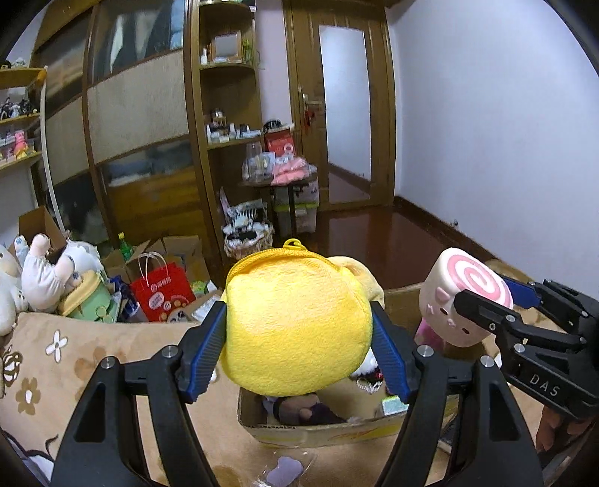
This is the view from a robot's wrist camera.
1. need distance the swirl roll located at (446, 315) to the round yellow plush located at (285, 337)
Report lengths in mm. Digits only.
127
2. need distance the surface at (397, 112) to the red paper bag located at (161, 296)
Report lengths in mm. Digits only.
2190
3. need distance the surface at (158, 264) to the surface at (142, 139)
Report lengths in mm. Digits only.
666
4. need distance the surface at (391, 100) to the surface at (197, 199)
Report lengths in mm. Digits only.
1770
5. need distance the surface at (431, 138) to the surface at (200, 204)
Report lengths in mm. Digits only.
1691
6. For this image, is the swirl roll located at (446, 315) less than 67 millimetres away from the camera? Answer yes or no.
no
